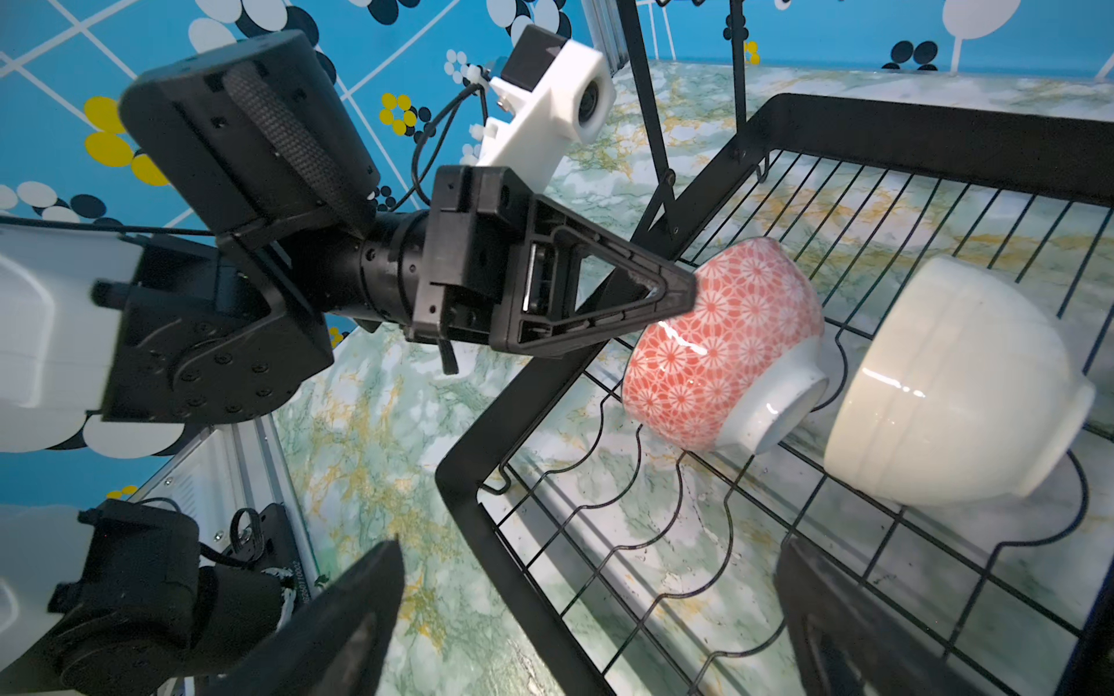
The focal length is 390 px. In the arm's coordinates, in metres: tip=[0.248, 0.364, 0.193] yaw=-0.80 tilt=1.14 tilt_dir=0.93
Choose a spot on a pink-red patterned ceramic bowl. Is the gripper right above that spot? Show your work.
Pink-red patterned ceramic bowl: at (718, 344)
Where the gripper would land: (676, 620)
Error right in the image ≈ 0.046 m
Error up in the image ≈ 0.085 m
Image right, in the arm's axes = (cos(yaw), sin(yaw)) = (cos(-0.80), sin(-0.80)) = (0.697, -0.717)
Image up, in the arm's axes = (-sin(yaw), cos(yaw)) = (0.717, 0.697)
Move = error right × image right + error up × image up = 0.046 × (0.697, -0.717) + 0.085 × (0.717, 0.697) = (0.093, 0.026) m
New position = tip + move = (0.248, 0.364) + (0.093, 0.026) = (0.341, 0.390) m
Length of the move = √(0.093² + 0.026²) = 0.097 m
Lined up (within 0.02 m)? 0.097 ≥ 0.02, so no
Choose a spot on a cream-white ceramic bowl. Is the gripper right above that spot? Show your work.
Cream-white ceramic bowl: at (959, 386)
Where the gripper would land: (676, 620)
Error right in the image ≈ 0.129 m
Error up in the image ≈ 0.061 m
Image right, in the arm's axes = (cos(yaw), sin(yaw)) = (cos(-0.80), sin(-0.80)) = (0.697, -0.717)
Image up, in the arm's axes = (-sin(yaw), cos(yaw)) = (0.717, 0.697)
Move = error right × image right + error up × image up = 0.129 × (0.697, -0.717) + 0.061 × (0.717, 0.697) = (0.134, -0.050) m
New position = tip + move = (0.248, 0.364) + (0.134, -0.050) = (0.382, 0.314) m
Length of the move = √(0.134² + (-0.050)²) = 0.143 m
Lined up (within 0.02 m)? 0.143 ≥ 0.02, so no
